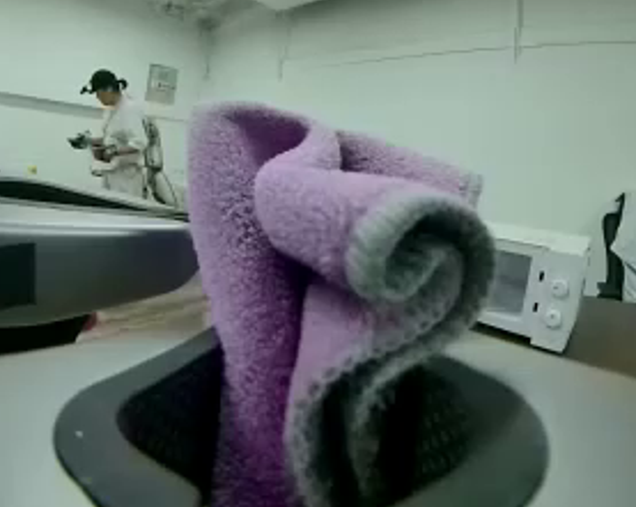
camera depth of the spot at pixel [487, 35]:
2200 mm
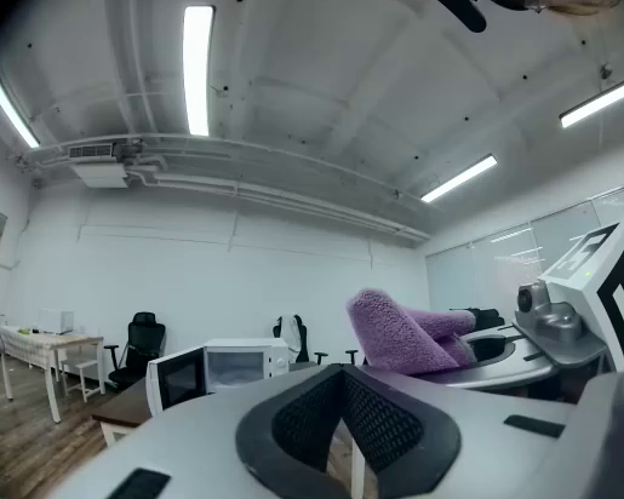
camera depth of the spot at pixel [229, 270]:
2571 mm
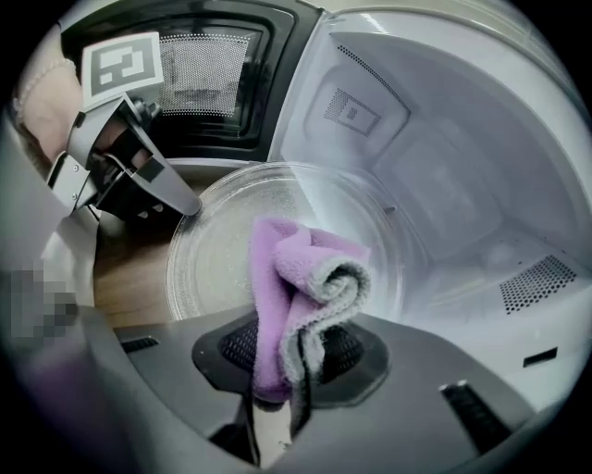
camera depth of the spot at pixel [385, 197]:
281 mm
